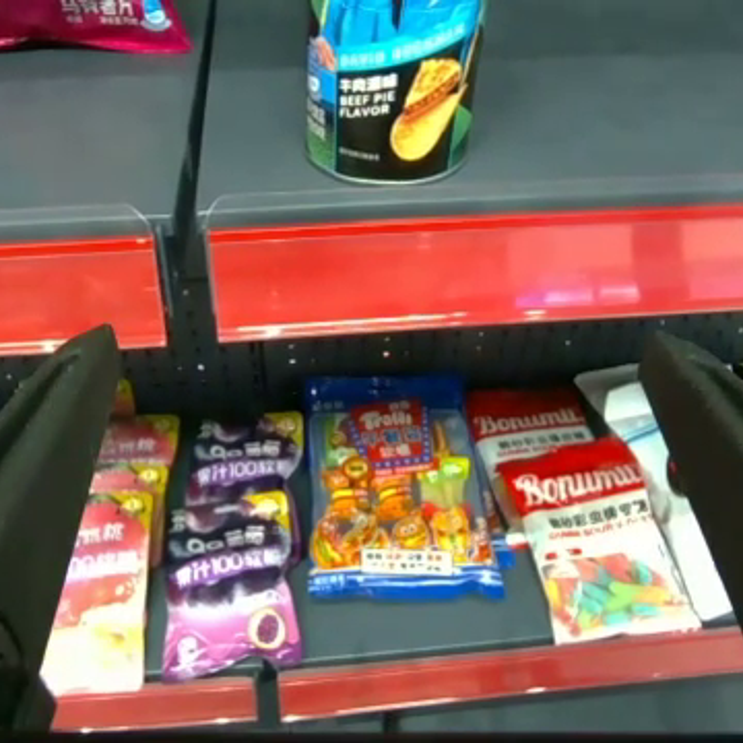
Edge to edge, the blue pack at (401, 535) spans 0.153m.
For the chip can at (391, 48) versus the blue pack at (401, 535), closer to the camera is the chip can.
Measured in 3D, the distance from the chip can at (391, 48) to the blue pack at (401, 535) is 0.432m.
